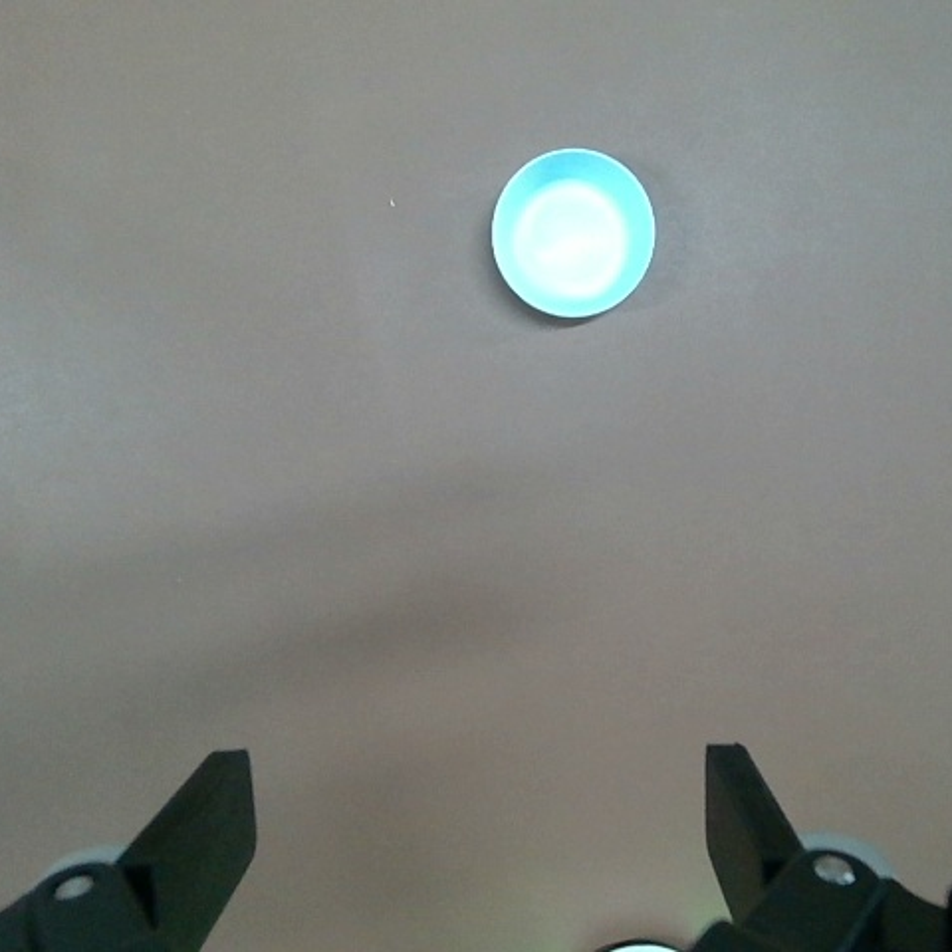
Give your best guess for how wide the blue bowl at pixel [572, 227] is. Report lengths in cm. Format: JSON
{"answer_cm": 12.1}
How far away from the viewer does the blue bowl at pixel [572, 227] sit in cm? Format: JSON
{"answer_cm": 59.9}
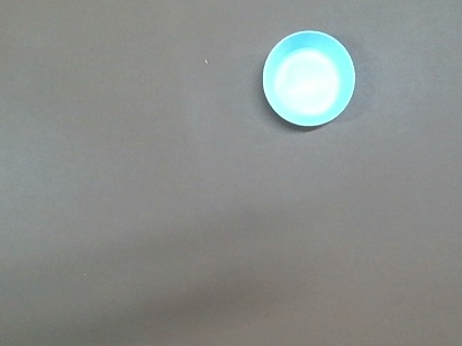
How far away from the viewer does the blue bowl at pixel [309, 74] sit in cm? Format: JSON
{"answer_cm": 59.9}
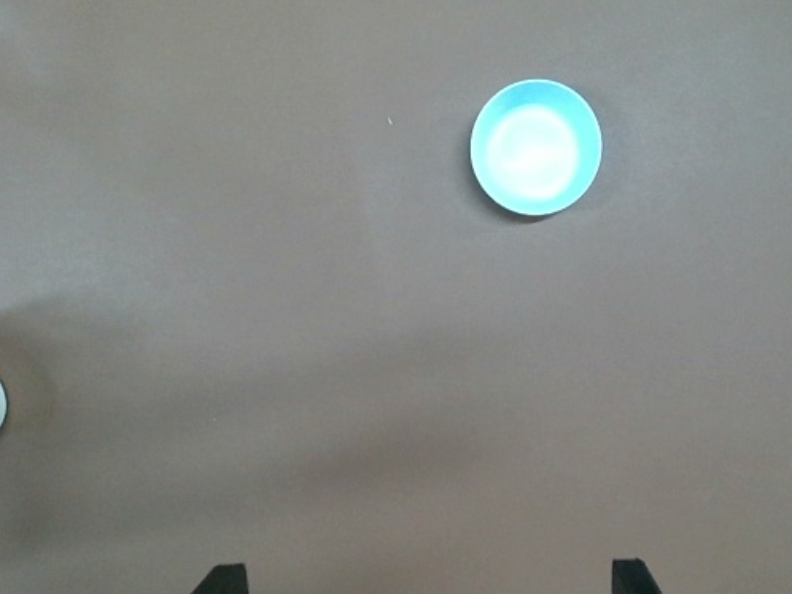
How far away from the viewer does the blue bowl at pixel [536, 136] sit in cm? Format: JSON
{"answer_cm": 59.6}
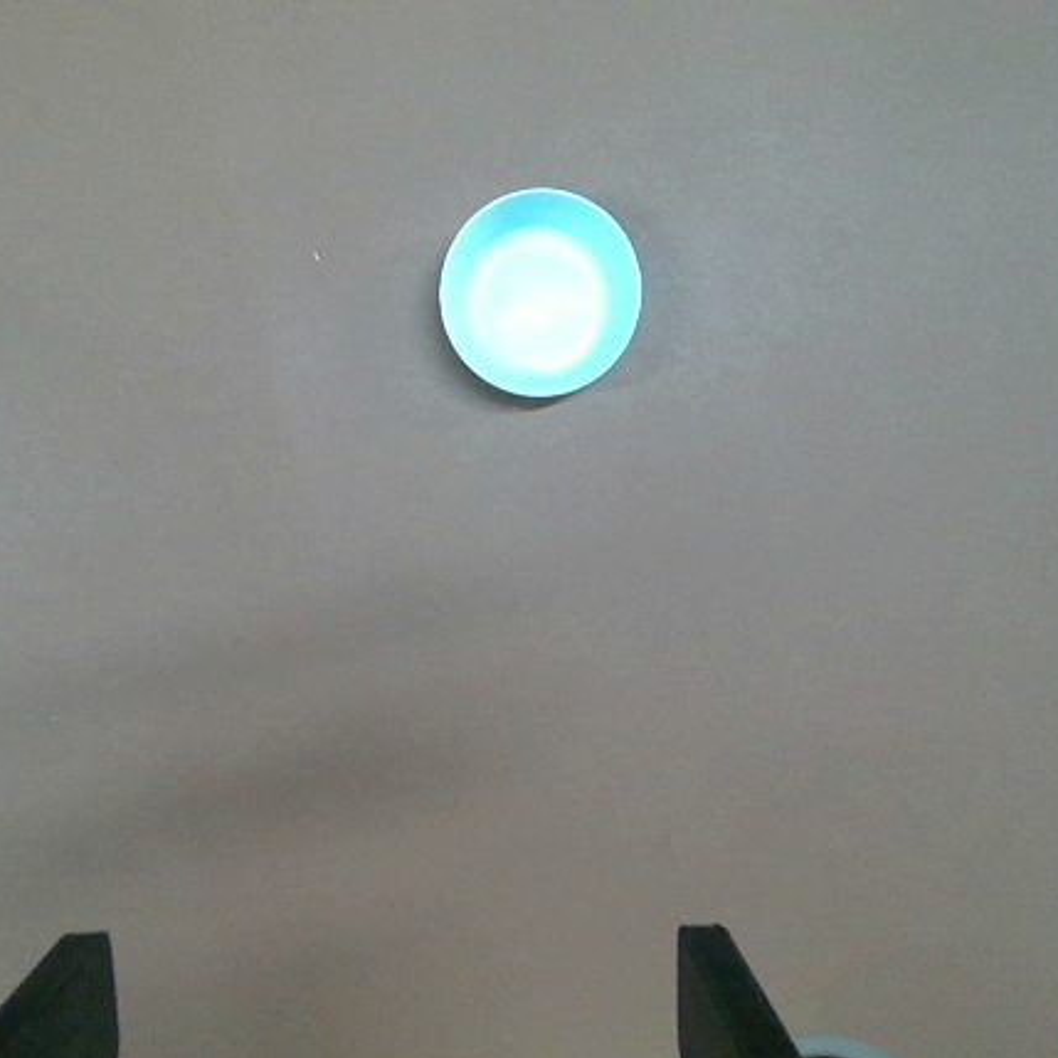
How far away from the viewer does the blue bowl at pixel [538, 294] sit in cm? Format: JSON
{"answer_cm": 60.3}
